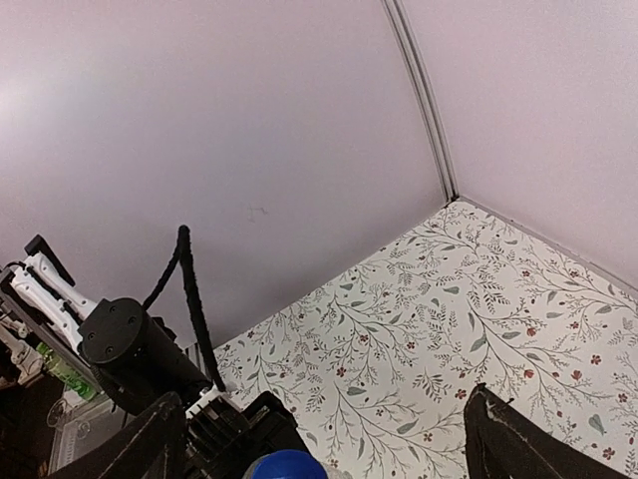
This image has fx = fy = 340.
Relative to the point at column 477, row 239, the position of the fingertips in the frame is lower.
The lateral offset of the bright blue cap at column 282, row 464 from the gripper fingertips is 0.6 in left.
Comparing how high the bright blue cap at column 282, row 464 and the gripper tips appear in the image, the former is lower.
